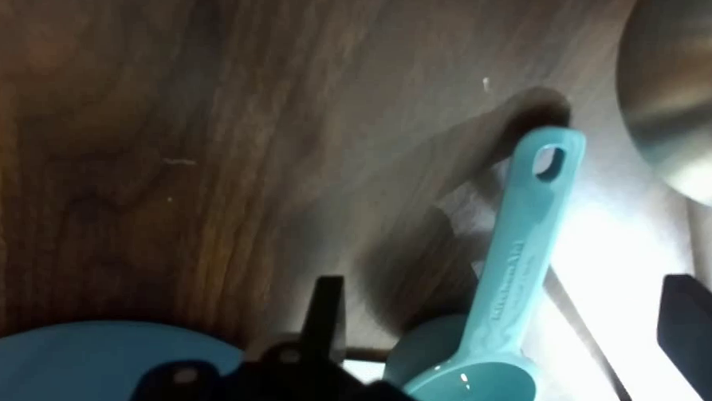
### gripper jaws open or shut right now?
The jaws are open, with a wide gap between them.

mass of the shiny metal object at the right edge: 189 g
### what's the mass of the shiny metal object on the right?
Its mass is 189 g.

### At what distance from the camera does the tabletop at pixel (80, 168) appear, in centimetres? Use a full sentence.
The photo places the tabletop at pixel (80, 168) at a depth of 15.3 centimetres.

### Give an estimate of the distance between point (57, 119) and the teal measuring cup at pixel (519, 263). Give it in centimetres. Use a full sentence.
The vector from point (57, 119) to the teal measuring cup at pixel (519, 263) has a length of 13.2 centimetres.

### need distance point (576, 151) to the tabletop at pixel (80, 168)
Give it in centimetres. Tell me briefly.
Point (576, 151) and the tabletop at pixel (80, 168) are 13.3 centimetres apart.

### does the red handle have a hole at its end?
The handle is teal, not red, and yes, it has a hole at its end.

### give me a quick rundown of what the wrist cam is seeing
A teal KitchenAid measuring cup is on a dark wood-grain surface, with its handle pointing up toward the top right. There's a rounded shiny metal object at the right edge and a blue curved-edge item at the bottom left. Black gripper parts show along the bottom and right, and there's a bright glare on the right side.

